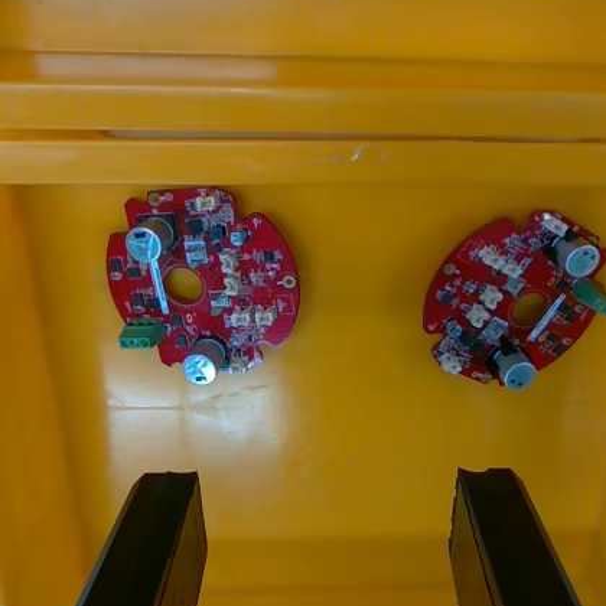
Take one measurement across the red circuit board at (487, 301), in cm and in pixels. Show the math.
Real size ≈ 7.5 cm
Endpoints: (423, 318), (574, 280)
Size in pixels = √((574 − 423)² + (318 − 280)²) = 156 px
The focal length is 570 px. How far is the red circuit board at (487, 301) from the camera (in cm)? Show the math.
Depth = focal length × real size ÷ size in pixels = 570 × 7.5 ÷ 156 = 27.4 cm
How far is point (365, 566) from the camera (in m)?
0.334
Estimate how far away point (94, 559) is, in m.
0.328
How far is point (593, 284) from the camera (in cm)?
26.6
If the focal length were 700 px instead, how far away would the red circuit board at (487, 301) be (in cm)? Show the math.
Depth = focal length × real size ÷ size in pixels = 700 × 7.5 ÷ 156 = 33.7 cm
